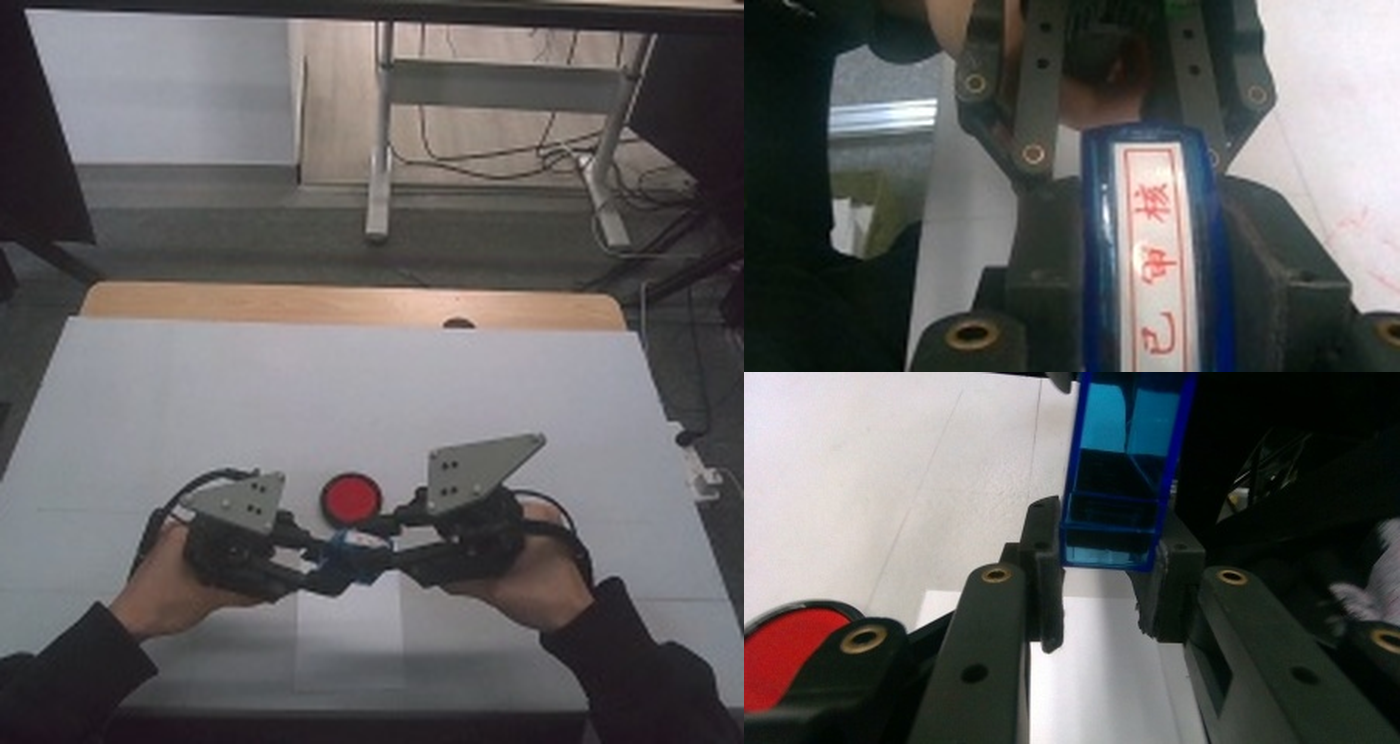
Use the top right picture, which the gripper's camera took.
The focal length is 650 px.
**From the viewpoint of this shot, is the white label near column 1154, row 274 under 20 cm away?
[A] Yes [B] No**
A

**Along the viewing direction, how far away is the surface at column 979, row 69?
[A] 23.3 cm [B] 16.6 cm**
B

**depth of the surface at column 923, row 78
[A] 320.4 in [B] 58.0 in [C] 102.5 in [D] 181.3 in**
B

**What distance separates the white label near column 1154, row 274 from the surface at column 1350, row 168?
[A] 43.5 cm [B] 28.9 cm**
B

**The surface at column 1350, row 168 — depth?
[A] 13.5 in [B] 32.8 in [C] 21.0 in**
A

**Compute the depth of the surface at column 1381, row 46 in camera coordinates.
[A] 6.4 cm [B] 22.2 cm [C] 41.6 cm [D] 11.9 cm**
C

